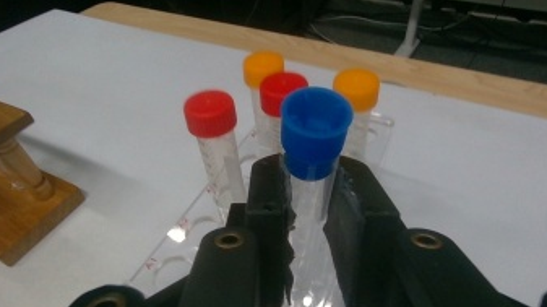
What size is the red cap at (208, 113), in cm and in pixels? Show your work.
Physical span ≈ 2.0 cm
Edge pixels: (185, 119), (234, 107)
Span in pixels = √((234 - 185)² + (119 - 107)²) = 50 px
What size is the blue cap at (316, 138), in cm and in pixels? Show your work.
Physical span ≈ 1.8 cm
Edge pixels: (316, 88), (316, 179)
Span in pixels = 179 - 88 = 91 px
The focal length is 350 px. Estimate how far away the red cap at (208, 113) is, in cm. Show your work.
Depth = focal length · physical span / span in pixels = 350 · 2.0 / 50 = 14.0 cm
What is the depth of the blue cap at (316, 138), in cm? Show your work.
Depth = focal length · physical span / span in pixels = 350 · 1.8 / 91 = 6.9 cm
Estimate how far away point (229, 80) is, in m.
0.391
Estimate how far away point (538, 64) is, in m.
1.496
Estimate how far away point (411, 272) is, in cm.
6.4
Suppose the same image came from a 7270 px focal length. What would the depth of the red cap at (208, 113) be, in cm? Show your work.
Depth = focal length · physical span / span in pixels = 7270 · 2.0 / 50 = 290.8 cm
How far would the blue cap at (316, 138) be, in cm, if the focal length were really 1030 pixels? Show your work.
Depth = focal length · physical span / span in pixels = 1030 · 1.8 / 91 = 20.4 cm
